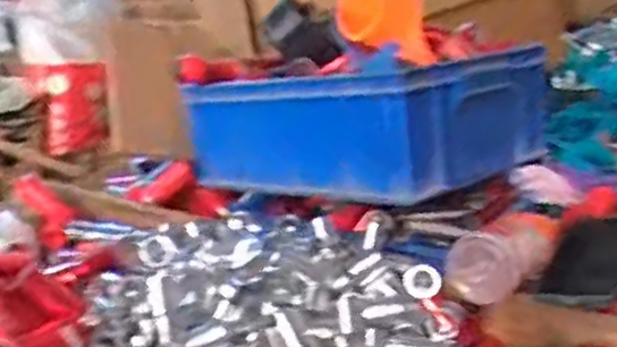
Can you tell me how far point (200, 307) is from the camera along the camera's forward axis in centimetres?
70.3

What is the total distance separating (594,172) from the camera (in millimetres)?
1074

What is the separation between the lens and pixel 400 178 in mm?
922

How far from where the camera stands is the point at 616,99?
148.4 centimetres

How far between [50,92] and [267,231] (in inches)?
79.45

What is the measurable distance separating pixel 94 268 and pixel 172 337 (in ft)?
0.435

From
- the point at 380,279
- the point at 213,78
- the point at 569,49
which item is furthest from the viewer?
the point at 569,49

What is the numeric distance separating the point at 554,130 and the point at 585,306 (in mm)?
545

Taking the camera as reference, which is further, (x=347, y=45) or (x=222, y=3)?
(x=222, y=3)

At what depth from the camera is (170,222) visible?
108.0 cm

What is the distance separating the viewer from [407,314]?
763 millimetres

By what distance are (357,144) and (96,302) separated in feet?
1.180

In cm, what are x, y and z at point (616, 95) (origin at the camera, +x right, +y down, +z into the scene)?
(57.6, -14.5, 150.1)

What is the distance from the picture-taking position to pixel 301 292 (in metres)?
0.769

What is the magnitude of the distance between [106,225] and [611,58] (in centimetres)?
121.0

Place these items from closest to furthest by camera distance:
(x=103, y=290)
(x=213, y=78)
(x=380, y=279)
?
1. (x=103, y=290)
2. (x=380, y=279)
3. (x=213, y=78)

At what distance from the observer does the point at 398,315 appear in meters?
0.757

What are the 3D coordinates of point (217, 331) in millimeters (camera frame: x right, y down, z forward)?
(-81, 140, 696)

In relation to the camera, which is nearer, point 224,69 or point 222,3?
point 224,69

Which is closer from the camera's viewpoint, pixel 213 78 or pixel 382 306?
pixel 382 306

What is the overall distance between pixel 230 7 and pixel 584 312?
2.888ft

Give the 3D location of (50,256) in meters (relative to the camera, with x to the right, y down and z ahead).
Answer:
(-0.375, 0.121, 1.143)

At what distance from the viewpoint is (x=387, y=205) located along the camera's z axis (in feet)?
3.140
